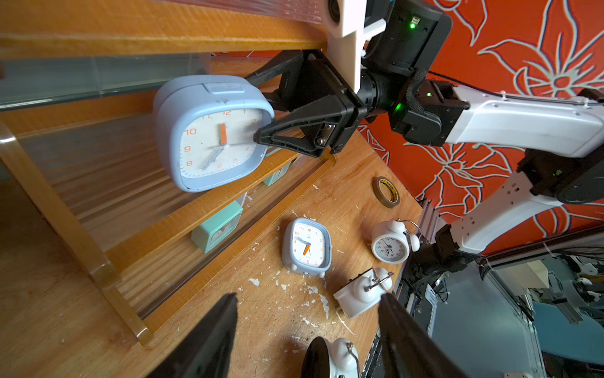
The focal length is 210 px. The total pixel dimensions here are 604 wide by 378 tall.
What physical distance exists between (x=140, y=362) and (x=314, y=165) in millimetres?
448

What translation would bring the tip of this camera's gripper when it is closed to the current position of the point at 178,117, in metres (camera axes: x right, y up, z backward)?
(-0.081, 0.089, -0.038)

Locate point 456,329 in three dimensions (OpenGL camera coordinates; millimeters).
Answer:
(382, -349, -536)

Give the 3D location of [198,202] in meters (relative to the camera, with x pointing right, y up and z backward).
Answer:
(-0.100, -0.017, -0.198)

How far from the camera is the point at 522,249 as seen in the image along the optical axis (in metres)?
0.71

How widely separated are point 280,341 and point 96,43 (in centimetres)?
36.5

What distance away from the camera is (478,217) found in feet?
1.47

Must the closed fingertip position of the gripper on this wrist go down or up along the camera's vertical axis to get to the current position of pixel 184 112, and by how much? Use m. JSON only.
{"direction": "up", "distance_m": 0.092}

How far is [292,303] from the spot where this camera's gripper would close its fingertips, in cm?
29.7

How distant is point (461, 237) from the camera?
1.558ft

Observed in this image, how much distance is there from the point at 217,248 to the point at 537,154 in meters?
0.53

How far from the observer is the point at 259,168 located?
0.26 metres

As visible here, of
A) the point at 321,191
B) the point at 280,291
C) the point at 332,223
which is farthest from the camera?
the point at 321,191

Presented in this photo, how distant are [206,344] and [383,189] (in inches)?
26.65

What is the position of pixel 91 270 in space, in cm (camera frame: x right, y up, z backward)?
(-13.1, -5.0, -12.9)

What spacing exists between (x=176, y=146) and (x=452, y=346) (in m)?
0.68

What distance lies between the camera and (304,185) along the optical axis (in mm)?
478

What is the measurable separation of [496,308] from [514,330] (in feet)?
0.26

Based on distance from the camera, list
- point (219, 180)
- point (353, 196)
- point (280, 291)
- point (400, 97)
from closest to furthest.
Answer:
point (219, 180), point (400, 97), point (280, 291), point (353, 196)

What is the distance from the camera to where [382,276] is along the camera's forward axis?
1.180 feet

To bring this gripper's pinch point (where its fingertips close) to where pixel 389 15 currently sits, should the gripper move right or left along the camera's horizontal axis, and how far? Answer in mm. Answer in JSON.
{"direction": "right", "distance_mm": 70}

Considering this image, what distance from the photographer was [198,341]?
65mm

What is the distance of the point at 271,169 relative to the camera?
26.5 cm

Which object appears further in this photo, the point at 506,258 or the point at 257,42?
the point at 506,258

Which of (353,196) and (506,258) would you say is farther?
(506,258)

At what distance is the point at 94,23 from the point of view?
76mm

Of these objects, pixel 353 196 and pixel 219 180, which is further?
pixel 353 196
